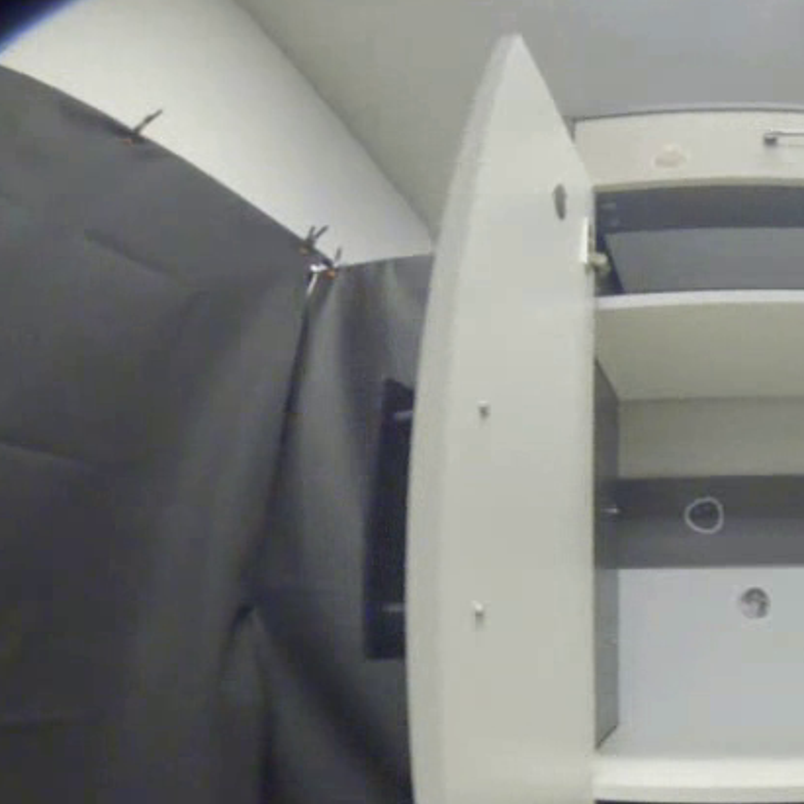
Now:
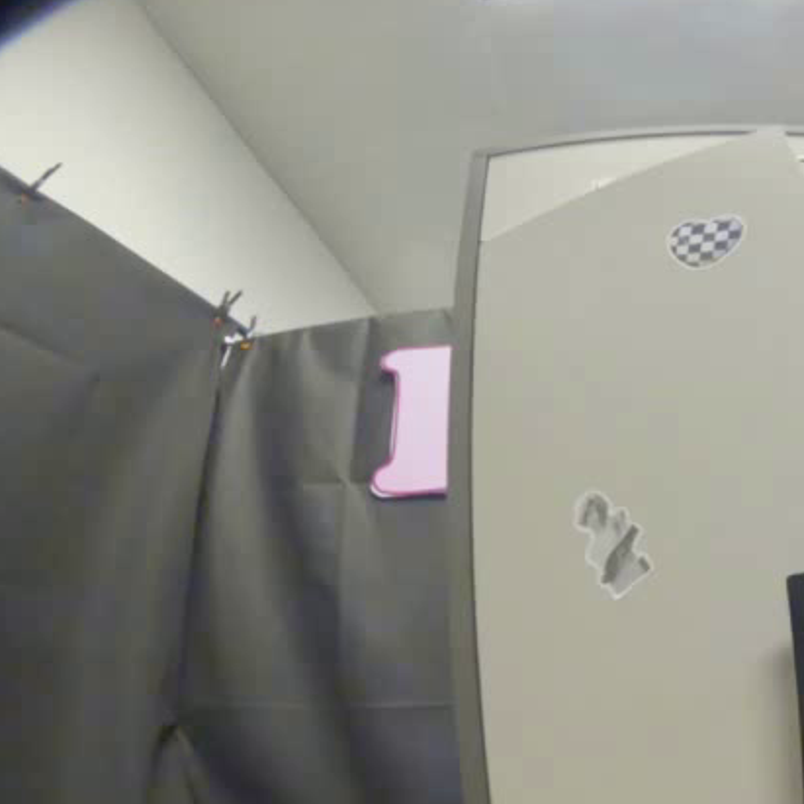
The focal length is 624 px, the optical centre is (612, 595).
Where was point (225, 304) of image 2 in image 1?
[312, 237]
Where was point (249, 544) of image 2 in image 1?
[333, 447]
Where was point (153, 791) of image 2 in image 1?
[224, 664]
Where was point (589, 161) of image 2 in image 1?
[662, 128]
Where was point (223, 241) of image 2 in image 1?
[308, 182]
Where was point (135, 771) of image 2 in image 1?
[210, 645]
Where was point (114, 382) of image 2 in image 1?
[213, 300]
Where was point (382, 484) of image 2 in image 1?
hidden
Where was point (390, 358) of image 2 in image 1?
hidden
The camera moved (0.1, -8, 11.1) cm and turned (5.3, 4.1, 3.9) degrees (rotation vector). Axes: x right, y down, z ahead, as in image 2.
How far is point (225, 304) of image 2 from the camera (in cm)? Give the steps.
In image 1: (312, 237)
Lens distortion: too large to triangulate
Depth by eye ≈ 105.4 cm
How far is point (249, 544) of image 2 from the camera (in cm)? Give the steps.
In image 1: (333, 447)
Lens distortion: too large to triangulate
Depth by eye ≈ 92.7 cm
